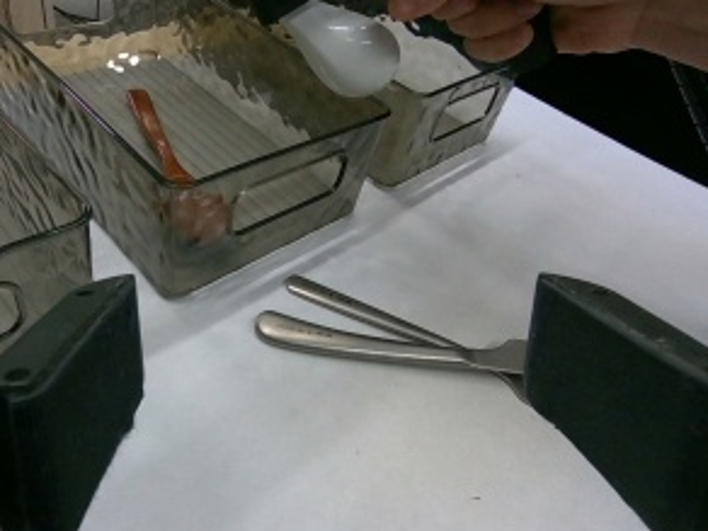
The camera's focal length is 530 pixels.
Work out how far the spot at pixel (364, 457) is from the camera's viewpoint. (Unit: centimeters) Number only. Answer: 23.8
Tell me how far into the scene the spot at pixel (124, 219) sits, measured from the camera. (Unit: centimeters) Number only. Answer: 26.0
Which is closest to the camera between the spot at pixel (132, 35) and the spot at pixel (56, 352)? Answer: spot at pixel (56, 352)
